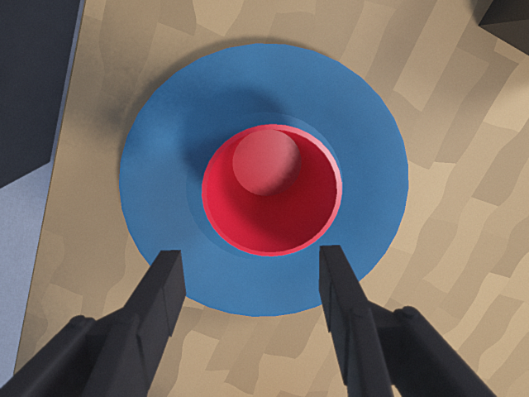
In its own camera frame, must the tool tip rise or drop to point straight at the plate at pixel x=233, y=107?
up
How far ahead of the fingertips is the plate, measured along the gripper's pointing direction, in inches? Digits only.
5.9
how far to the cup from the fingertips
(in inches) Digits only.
6.0
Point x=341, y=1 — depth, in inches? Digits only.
10.8
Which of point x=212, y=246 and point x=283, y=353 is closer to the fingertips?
point x=212, y=246
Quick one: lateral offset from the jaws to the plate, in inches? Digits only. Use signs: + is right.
-0.7
